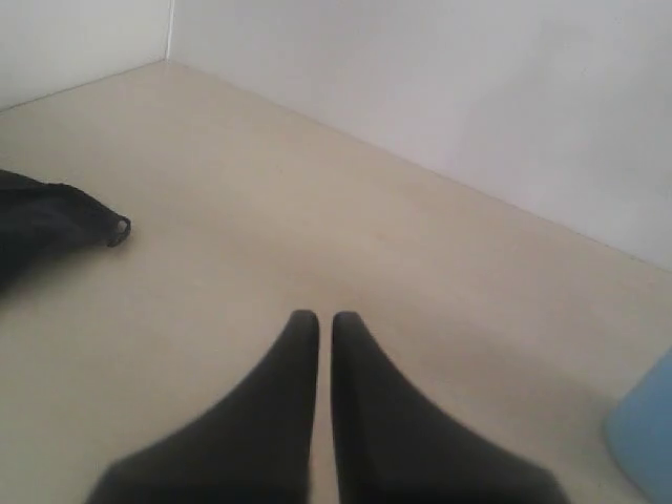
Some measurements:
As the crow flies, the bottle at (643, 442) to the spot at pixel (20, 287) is 42.5 cm.
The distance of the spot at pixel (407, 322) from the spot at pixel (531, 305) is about 14.5 cm.
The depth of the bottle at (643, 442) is 34.4 cm.
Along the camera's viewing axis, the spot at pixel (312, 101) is 70.5 cm out.
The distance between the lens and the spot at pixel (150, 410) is 30.1 cm.
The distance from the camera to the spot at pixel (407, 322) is 42.4 cm.
